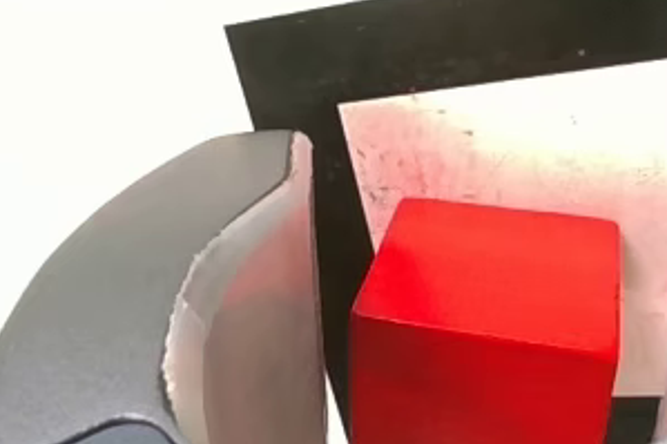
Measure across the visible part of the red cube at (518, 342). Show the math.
Physical size ≈ 4.0 cm
Opposite edges: (351, 339), (616, 344)
Apparent size = √((616 − 351)² + (344 − 339)²) = 265 px
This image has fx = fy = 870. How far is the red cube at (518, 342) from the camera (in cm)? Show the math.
Distance = focal length × physical size / apparent size = 870 × 4.0 / 265 = 13.1 cm
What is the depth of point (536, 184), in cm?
15.9
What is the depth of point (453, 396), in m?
0.137
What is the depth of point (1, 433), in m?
0.074
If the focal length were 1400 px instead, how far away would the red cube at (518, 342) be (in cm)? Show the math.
Distance = focal length × physical size / apparent size = 1400 × 4.0 / 265 = 21.1 cm
